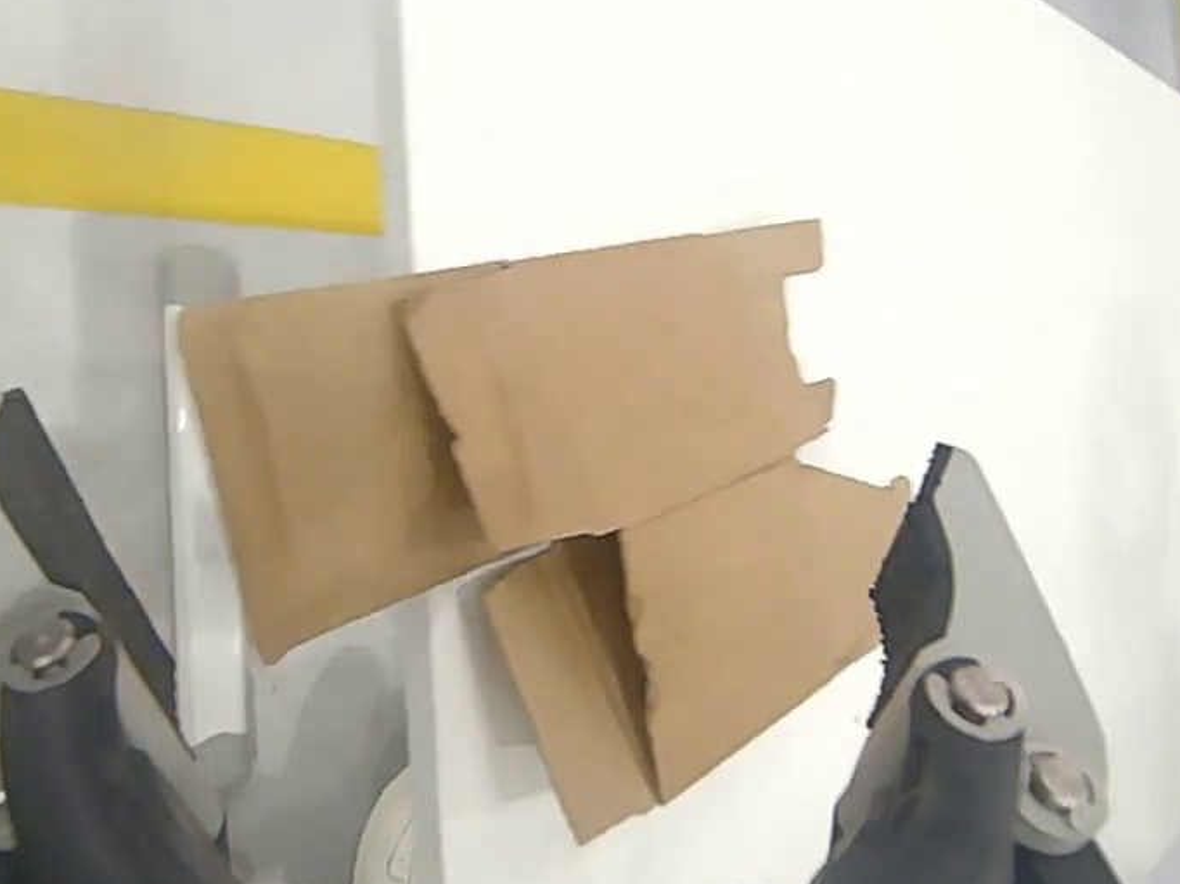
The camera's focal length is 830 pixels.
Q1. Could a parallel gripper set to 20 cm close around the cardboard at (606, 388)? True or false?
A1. True

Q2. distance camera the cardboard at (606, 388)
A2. 22.5 cm

